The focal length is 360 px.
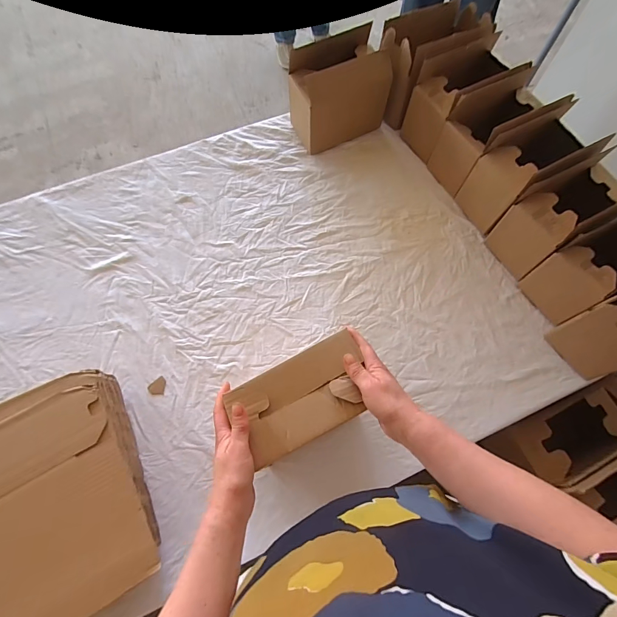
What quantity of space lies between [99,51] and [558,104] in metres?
2.356

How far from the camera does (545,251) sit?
644 mm

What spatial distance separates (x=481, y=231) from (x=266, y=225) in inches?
18.14

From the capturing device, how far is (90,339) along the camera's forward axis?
68.4cm

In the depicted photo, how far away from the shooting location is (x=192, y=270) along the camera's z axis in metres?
0.736

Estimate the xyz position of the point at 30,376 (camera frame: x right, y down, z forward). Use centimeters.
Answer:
(-50.3, 12.4, 65.4)

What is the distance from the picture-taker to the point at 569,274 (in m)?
0.604

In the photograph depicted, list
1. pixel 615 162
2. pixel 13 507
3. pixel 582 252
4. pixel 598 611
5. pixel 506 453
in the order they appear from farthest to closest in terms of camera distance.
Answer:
pixel 615 162 > pixel 506 453 > pixel 582 252 > pixel 13 507 > pixel 598 611

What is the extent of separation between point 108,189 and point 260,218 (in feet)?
1.140

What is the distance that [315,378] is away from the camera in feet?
1.576

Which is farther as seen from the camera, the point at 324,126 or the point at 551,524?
the point at 324,126

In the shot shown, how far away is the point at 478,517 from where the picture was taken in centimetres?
35.4

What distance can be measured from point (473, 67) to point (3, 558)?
1134 millimetres

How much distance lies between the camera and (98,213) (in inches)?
30.60

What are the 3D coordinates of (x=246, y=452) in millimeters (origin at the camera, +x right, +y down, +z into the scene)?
(-73, 169, 424)

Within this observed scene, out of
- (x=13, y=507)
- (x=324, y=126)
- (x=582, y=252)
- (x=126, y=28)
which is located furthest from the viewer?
(x=126, y=28)

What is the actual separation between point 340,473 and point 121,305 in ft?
1.695

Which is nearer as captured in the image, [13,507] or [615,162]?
[13,507]

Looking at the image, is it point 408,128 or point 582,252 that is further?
point 408,128

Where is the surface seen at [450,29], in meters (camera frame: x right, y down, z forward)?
(0.295, -0.579, 0.750)

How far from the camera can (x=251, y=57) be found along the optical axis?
203.1cm

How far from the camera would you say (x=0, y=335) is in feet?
2.215

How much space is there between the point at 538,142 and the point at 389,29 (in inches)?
14.99
